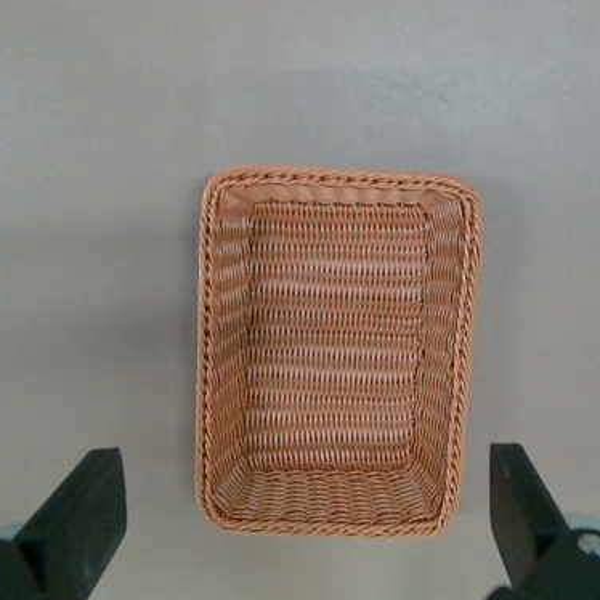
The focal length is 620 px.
### Would moving the gripper 20cm in its pointing direction leave it still before the basket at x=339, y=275?
yes

